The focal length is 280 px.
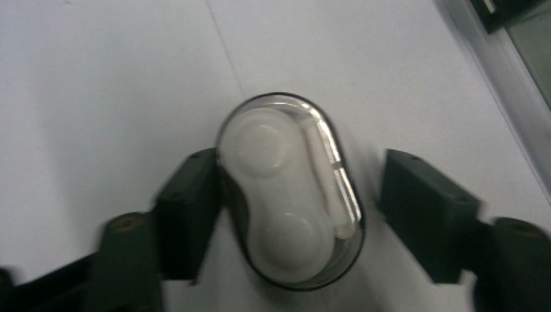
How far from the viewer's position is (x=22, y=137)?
0.361 feet

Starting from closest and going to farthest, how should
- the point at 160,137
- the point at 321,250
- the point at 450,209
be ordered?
the point at 450,209 → the point at 321,250 → the point at 160,137

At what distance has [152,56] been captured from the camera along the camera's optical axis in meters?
0.114

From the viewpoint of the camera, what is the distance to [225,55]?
4.49 inches

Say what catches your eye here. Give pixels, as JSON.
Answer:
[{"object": "oval clear case", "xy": [290, 195]}]

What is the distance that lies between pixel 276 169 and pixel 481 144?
82 mm

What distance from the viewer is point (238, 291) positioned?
0.336ft

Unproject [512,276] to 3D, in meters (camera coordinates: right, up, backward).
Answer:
(0.042, -0.021, -0.049)

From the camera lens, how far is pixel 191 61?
0.114m

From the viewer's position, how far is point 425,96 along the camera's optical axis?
4.37 inches

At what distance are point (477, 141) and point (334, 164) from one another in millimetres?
62

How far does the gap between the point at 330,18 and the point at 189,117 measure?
0.070 m

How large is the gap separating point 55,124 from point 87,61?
0.092ft

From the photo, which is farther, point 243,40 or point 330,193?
point 243,40

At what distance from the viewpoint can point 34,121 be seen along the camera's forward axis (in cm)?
11.1

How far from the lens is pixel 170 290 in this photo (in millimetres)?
100

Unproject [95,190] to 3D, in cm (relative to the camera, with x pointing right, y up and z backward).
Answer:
(-6.9, -1.3, -10.7)

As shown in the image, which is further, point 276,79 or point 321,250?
point 276,79
